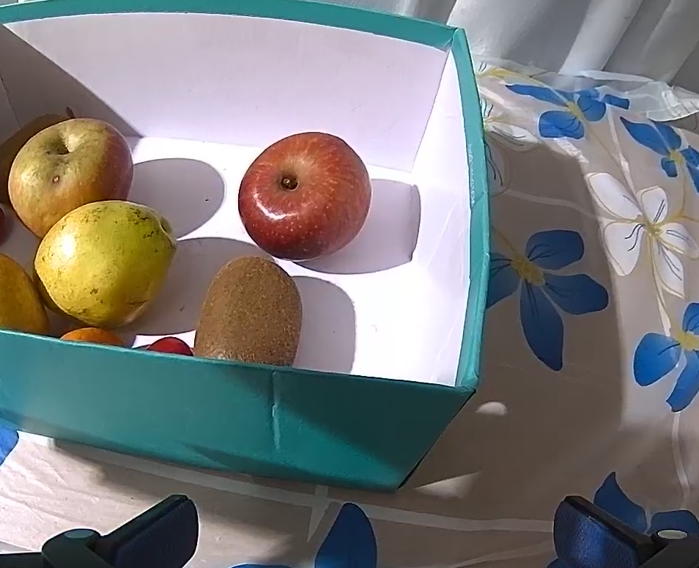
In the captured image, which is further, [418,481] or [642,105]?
[642,105]

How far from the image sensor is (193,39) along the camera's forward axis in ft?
0.904

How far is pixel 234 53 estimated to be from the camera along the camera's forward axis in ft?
0.925

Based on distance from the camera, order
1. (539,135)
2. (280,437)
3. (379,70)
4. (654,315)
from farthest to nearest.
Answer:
(539,135), (654,315), (379,70), (280,437)

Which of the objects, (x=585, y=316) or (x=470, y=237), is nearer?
(x=470, y=237)

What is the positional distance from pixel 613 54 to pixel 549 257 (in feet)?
0.862

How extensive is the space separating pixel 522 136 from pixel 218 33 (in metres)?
0.229

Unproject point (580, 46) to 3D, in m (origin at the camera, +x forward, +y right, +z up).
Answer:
(0.432, 0.203, 0.222)

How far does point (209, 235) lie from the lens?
0.297 metres

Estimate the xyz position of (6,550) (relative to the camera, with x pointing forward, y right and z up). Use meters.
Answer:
(0.189, -0.158, -0.112)

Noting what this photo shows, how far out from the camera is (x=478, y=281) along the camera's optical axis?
0.163 m

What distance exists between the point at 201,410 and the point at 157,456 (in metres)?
0.074

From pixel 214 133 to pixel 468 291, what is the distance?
0.223 meters

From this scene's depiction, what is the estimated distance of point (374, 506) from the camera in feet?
0.738

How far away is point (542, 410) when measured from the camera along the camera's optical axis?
0.262 metres

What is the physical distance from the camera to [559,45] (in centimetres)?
43.4

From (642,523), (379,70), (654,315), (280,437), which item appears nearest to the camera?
(280,437)

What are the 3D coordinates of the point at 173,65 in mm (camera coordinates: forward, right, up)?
(290, -102, 130)

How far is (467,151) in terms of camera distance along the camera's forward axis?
0.707ft

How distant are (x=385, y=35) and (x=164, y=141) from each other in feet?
0.517

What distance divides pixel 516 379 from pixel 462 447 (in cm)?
5.0

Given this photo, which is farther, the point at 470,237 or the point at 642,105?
the point at 642,105

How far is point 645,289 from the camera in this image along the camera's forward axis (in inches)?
12.57
